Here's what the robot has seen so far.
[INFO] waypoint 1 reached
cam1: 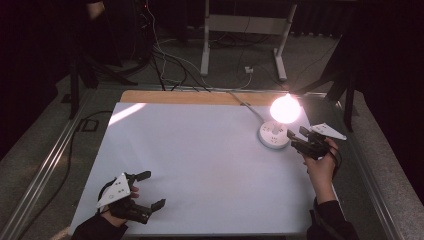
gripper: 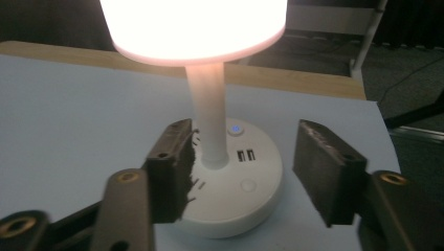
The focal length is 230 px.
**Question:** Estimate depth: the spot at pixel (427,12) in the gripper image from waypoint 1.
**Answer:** about 1647 mm

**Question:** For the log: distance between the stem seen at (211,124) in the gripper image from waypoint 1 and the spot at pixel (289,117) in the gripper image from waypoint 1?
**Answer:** about 155 mm

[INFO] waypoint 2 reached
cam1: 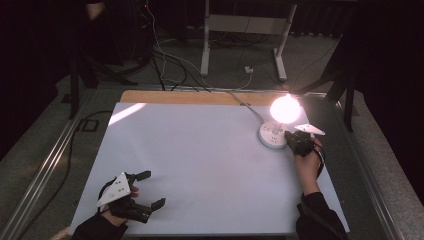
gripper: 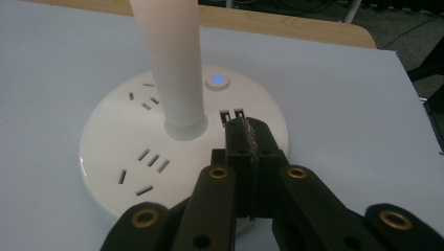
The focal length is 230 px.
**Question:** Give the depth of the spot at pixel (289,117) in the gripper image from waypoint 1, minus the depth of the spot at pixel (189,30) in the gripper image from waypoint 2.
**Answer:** 205 mm

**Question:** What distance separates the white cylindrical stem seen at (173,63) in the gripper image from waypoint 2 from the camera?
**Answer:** about 88 mm

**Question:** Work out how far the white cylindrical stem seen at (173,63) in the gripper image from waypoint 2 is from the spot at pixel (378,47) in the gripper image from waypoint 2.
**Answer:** about 1794 mm

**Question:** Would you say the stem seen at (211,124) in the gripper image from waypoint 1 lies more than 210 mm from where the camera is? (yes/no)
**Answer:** no

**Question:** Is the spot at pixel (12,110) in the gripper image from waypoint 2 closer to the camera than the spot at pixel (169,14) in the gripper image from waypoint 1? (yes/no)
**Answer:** no

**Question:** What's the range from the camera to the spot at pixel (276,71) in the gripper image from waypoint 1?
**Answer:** about 409 mm

